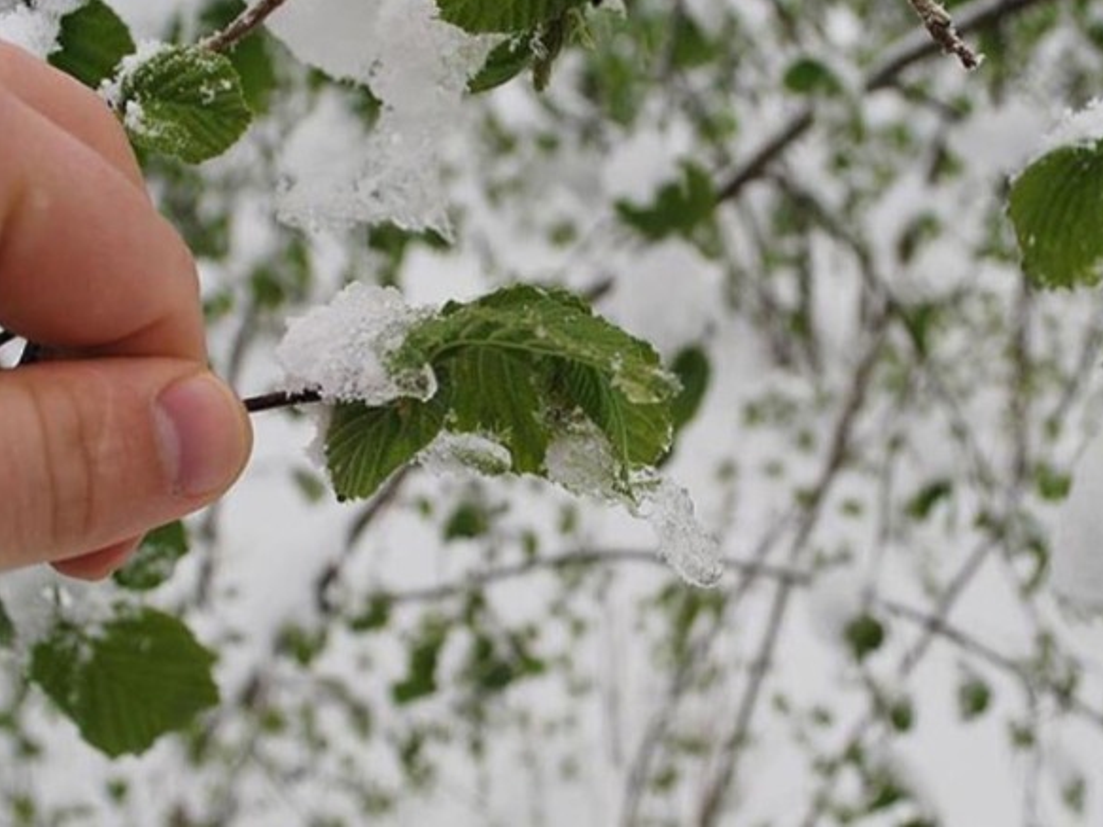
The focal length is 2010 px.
Operator: If I'm looking through this camera, how far away is the cluster of green leaves located at (x=509, y=388)?
Robot: ~0.288m
Operator: Depth estimate for the point at (x=615, y=451), please.
Robot: ~0.288m
Operator: How far is the point at (x=8, y=496) from where the picture was taken?
Robot: ~0.234m
